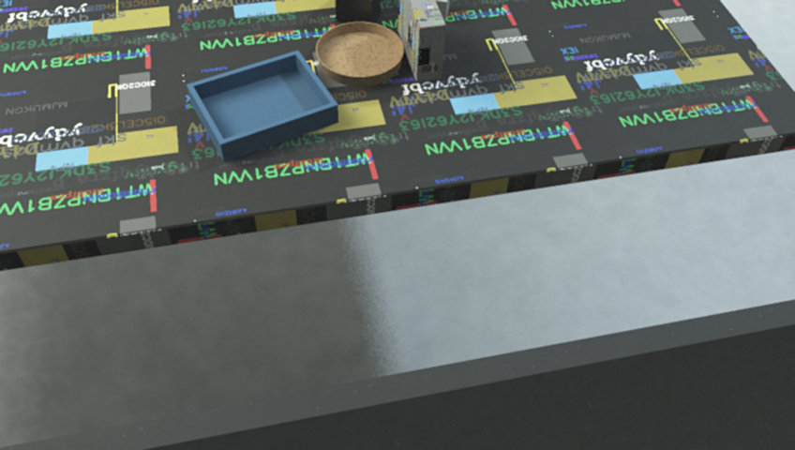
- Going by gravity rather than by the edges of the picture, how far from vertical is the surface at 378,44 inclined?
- 90 degrees
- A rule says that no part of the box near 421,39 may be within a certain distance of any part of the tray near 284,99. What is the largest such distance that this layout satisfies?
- 113 millimeters
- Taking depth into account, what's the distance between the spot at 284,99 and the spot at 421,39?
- 172 millimeters
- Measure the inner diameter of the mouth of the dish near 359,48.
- 104 millimeters
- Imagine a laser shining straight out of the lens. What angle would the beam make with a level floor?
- 50 degrees
